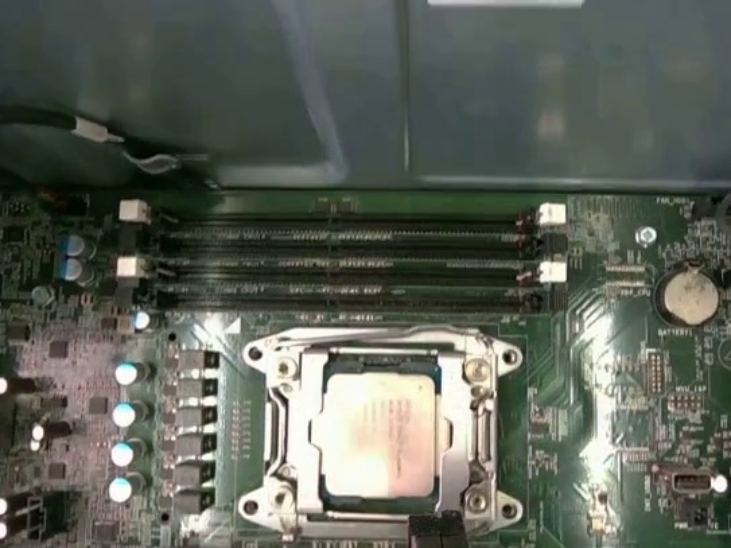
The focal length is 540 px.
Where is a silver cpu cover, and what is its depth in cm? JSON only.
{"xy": [389, 431], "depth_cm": 18.8}
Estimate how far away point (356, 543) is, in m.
0.191
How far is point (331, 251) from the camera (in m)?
0.199
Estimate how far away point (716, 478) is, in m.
0.184
